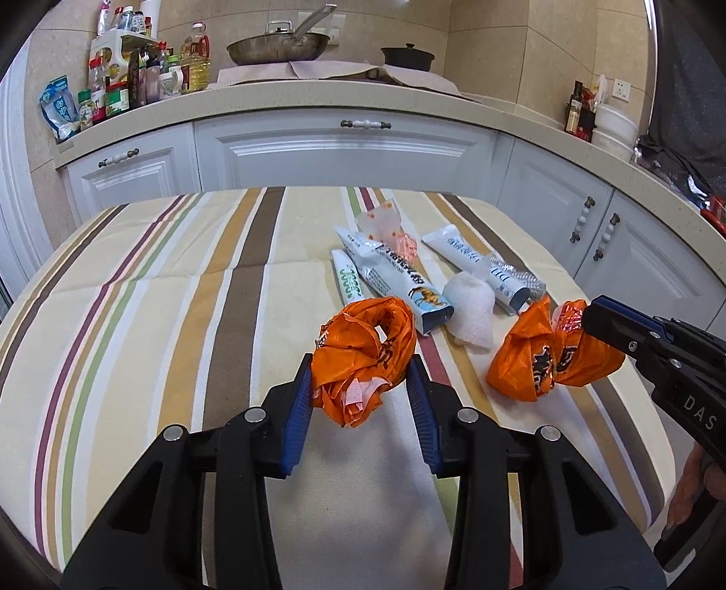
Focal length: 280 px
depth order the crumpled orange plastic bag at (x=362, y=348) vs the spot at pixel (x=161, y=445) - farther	crumpled orange plastic bag at (x=362, y=348)
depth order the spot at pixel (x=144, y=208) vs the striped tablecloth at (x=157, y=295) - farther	spot at pixel (x=144, y=208)
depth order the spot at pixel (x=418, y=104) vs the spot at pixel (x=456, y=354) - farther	spot at pixel (x=418, y=104)
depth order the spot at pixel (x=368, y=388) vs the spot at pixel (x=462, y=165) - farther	spot at pixel (x=462, y=165)
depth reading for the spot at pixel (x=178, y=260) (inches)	10
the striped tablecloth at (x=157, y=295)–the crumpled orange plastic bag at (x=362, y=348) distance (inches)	8
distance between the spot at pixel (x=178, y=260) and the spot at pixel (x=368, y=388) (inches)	10
